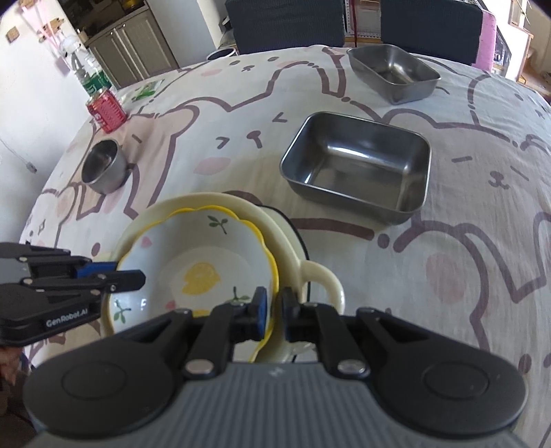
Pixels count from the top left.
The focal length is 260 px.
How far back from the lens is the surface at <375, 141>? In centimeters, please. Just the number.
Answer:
25.9
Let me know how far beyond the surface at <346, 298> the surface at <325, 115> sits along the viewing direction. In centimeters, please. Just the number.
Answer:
4.6
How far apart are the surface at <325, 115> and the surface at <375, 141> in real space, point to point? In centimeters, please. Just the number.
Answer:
6.3
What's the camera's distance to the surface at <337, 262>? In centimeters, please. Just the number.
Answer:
23.2
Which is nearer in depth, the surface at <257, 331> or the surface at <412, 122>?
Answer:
surface at <257, 331>
